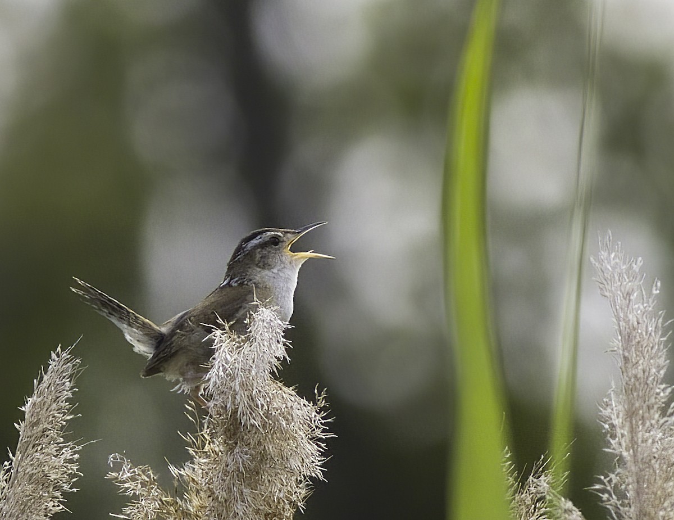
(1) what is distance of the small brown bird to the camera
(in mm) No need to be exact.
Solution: 395 millimetres
